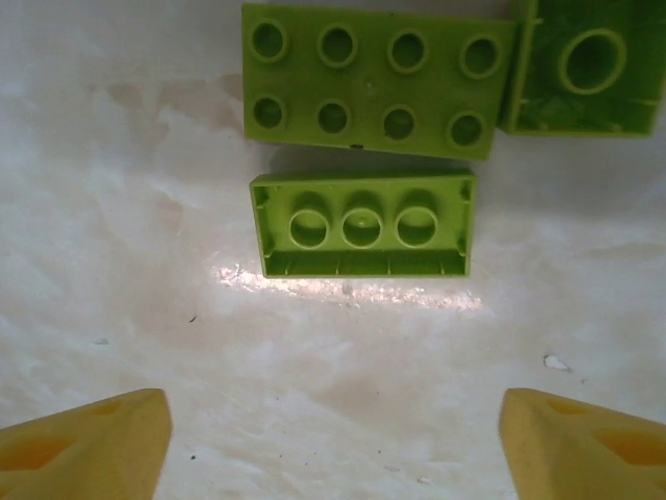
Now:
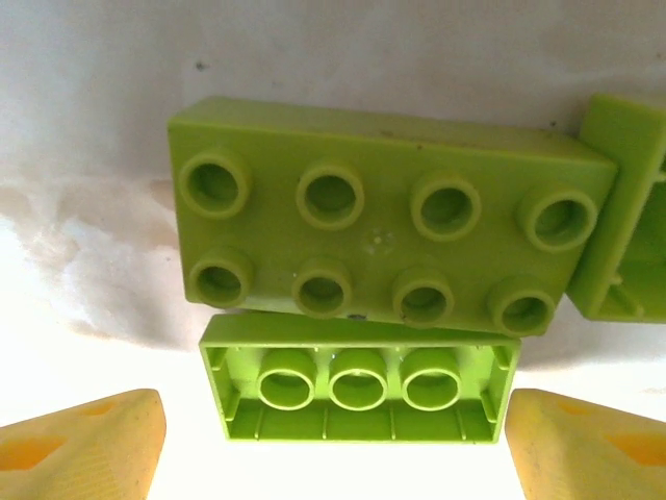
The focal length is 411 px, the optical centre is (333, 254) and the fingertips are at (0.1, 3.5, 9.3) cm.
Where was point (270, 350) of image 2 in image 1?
[298, 200]
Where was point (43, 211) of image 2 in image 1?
[148, 103]
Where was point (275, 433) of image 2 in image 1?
[300, 271]
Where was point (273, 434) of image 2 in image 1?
[299, 272]
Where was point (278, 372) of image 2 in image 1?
[303, 220]
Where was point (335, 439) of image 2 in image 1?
[345, 274]
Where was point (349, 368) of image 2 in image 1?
[354, 208]
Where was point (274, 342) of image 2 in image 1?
[301, 180]
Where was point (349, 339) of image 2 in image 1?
[353, 178]
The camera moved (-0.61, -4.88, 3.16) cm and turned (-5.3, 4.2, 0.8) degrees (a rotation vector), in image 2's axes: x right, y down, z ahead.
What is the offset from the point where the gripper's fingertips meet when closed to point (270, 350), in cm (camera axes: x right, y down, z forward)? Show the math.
In image 1: (298, 200)
Lens distortion: small
With the camera's turn undone = (298, 200) rotated by (5.3, -4.2, -0.8) degrees = (265, 161)
Shift in y = 161 - 350 = -189 px
Pixels from centre = 161 - 254 = -93 px
Depth = (focal length * move down - pixels from centre * move ahead) / shift = (411 * (-4.88) - (-93) * 3.16) / (-189) = (-2005.68 - (-293.88)) / (-189) = -1711.8 / (-189) = 9.1 cm
Right of the camera = (x - centre x) * depth / focal length = (270 - 333) * 9.1 / 411 = -1.4 cm
Down from the camera = (y - centre y) * depth / focal length = (350 - 254) * 9.1 / 411 = 2.1 cm
From the fingertips = (right, down, depth) - fingertips = (-1.4, 2.1, 9.1) - (0.1, 3.5, 9.3) = (-1.5, -1.4, -0.2) cm
Is that point where the fingertips would close? maybe
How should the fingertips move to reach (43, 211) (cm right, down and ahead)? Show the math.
In image 1: (148, 103)
Lens distortion: small
With the camera's turn undone = (148, 103) rotated by (5.3, -4.2, -0.8) degrees = (99, 54)
Shift in y = 54 - 211 = -157 px
Pixels from centre = 54 - 254 = -200 px
Depth = (focal length * move down - pixels from centre * move ahead) / shift = (411 * (-4.88) - (-200) * 3.16) / (-157) = (-2005.68 - (-632)) / (-157) = -1373.68 / (-157) = 8.7 cm
Right of the camera = (x - centre x) * depth / focal length = (43 - 333) * 8.7 / 411 = -6.1 cm
Down from the camera = (y - centre y) * depth / focal length = (211 - 254) * 8.7 / 411 = -0.9 cm
From the fingertips = (right, down, depth) - fingertips = (-6.1, -0.9, 8.7) - (0.1, 3.5, 9.3) = (-6.2, -4.4, -0.6) cm
Is that point where the fingertips would close? no
